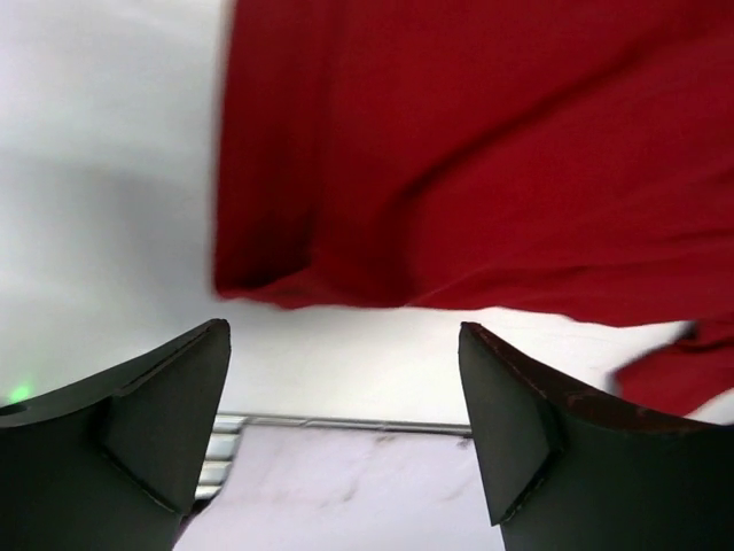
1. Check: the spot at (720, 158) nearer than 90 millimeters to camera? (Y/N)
N
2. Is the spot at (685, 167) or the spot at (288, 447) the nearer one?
the spot at (685, 167)
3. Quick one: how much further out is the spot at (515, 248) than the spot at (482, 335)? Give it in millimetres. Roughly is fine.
~91 millimeters
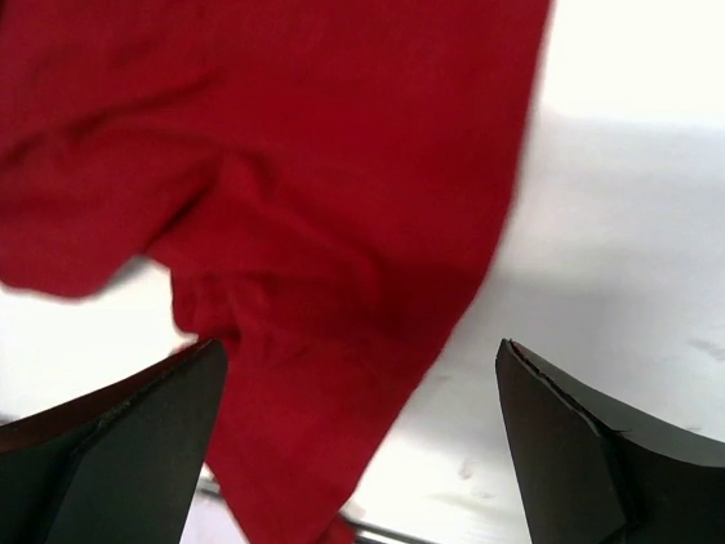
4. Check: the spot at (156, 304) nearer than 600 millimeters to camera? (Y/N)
Y
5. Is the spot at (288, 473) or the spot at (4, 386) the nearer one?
the spot at (288, 473)
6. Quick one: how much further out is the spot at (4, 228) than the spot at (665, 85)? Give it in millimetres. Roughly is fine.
~106 millimeters
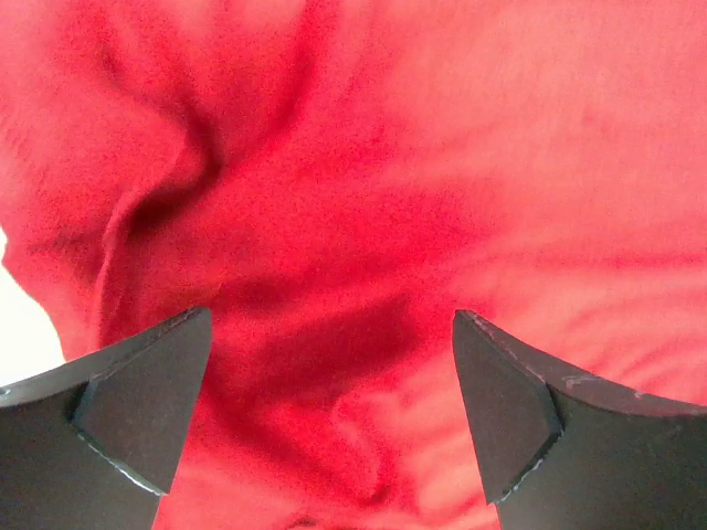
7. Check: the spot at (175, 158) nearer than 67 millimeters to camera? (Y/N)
N
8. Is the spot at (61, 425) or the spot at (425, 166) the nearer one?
the spot at (61, 425)
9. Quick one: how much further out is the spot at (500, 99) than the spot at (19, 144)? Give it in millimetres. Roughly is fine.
~24 millimeters
